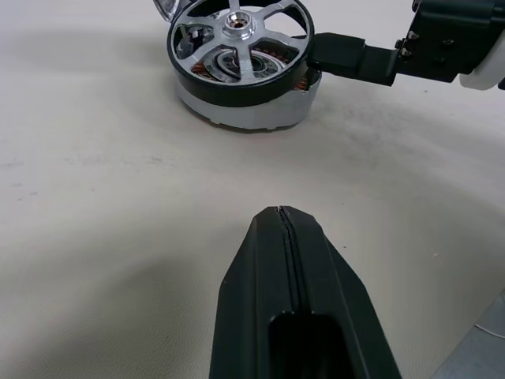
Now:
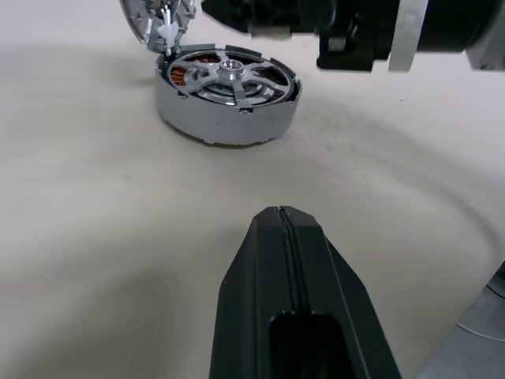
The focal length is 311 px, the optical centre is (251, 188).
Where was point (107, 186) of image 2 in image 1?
[84, 141]
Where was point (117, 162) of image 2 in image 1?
[107, 123]
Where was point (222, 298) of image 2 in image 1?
on the gripper
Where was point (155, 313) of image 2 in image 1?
[49, 256]
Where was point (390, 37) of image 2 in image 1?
moved
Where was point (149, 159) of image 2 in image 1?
[136, 126]
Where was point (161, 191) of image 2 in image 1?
[128, 156]
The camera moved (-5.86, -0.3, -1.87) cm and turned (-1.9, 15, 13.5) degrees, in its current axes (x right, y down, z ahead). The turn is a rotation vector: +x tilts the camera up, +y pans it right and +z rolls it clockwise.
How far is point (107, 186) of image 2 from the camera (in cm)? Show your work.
In image 1: (84, 141)
Lens distortion: small
Corrected for the turn = (84, 141) rotated by (1.9, -15, -13.5) degrees = (-52, 179)
Shift in x = -52 − 107 = -159 px
Pixels from centre = -52 − 251 = -303 px
Depth = (focal length × move right − pixels from centre × move ahead) / shift = (311 × (-5.86) − (-303) × (-1.87)) / (-159) = (-1822.46 − 566.61) / (-159) = -2389.07 / (-159) = 15.0 cm
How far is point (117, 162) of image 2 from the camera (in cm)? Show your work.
In image 1: (107, 123)
Lens distortion: small
Corrected for the turn = (107, 123) rotated by (1.9, -15, -13.5) degrees = (-25, 152)
Shift in x = -25 − 117 = -142 px
Pixels from centre = -25 − 251 = -276 px
Depth = (focal length × move right − pixels from centre × move ahead) / shift = (311 × (-5.86) − (-276) × (-1.87)) / (-142) = (-1822.46 − 516.12) / (-142) = -2338.58 / (-142) = 16.5 cm
